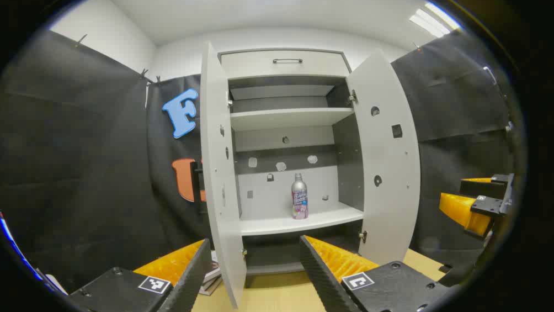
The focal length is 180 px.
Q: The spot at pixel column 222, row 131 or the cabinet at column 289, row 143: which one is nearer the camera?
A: spot at pixel column 222, row 131
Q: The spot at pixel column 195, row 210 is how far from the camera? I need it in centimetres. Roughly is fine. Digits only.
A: 96
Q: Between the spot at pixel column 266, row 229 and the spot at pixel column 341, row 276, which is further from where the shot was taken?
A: spot at pixel column 266, row 229
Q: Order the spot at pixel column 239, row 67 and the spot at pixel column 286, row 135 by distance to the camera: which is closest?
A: spot at pixel column 239, row 67
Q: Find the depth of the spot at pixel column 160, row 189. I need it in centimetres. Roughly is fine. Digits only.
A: 93
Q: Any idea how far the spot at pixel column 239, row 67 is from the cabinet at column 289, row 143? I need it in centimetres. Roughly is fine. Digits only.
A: 45
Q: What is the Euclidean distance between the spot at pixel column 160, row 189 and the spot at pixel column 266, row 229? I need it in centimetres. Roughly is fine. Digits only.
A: 80
